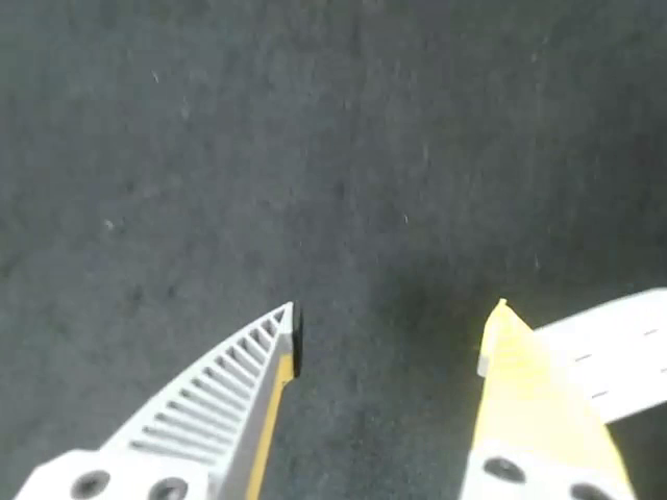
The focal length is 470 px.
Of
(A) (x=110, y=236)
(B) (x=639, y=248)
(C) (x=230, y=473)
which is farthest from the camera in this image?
(A) (x=110, y=236)

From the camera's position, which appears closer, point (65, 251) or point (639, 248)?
point (639, 248)

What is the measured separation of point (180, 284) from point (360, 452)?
89 millimetres

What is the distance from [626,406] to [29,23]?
261 mm

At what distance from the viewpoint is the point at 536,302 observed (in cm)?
16.3

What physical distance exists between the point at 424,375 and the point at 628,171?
0.099m

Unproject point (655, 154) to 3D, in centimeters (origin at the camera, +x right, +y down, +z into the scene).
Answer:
(11.4, -3.1, 16.2)

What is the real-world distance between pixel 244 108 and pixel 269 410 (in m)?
0.120

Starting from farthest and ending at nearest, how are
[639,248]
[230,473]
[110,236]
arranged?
[110,236], [639,248], [230,473]

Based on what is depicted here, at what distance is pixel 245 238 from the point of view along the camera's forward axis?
178 mm

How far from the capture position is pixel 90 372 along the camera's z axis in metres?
0.181

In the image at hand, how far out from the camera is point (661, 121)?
163 millimetres

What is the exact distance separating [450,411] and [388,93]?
116 mm

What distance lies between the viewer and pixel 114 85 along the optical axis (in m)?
0.190

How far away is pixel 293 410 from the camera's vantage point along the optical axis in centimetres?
16.9

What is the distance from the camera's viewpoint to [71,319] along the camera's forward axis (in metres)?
0.184

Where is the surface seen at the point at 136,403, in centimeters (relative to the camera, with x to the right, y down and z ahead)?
(-7.0, 6.0, 17.7)

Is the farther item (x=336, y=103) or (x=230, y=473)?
(x=336, y=103)

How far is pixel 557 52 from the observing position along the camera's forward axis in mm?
169

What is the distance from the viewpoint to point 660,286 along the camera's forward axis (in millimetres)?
159

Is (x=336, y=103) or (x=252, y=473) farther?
(x=336, y=103)

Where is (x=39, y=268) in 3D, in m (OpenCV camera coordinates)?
(-0.112, 0.010, 0.187)

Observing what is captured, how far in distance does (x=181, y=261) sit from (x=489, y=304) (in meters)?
0.113
